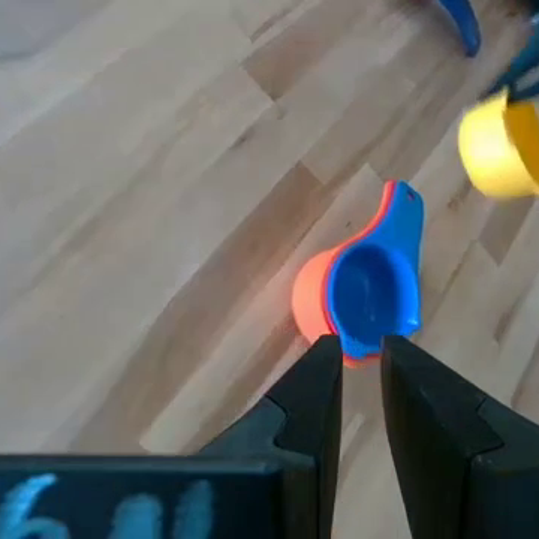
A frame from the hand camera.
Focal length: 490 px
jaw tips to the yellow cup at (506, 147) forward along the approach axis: 21.6 cm
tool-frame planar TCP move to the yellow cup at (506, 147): 10.5 cm to the right, 2.6 cm up
